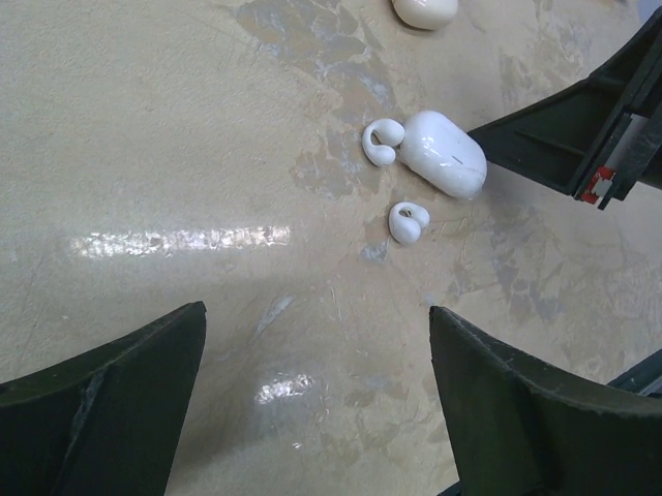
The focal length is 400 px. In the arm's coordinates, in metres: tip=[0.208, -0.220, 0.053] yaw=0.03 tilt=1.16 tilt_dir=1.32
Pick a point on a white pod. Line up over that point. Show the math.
White pod: pixel (408, 217)
Spot straight below the gripper: (266, 324)
Offset right in the image ≈ 0.077 m
Offset up in the image ≈ 0.062 m
Image right, in the arm's axes = (cos(yaw), sin(yaw)) = (cos(0.03), sin(0.03)) = (1.000, 0.030)
Image up, in the arm's axes = (-sin(yaw), cos(yaw)) = (-0.030, 1.000)
Move = offset right · image right + offset up · image up = 0.077 · (1.000, 0.030) + 0.062 · (-0.030, 1.000) = (0.075, 0.064) m
Target = tip + move = (0.208, -0.220) + (0.075, 0.064) = (0.283, -0.156) m
Distance to move = √(0.075² + 0.064²) = 0.099 m
Lined up to begin with (within 0.02 m)? 0.099 ≥ 0.02, so no
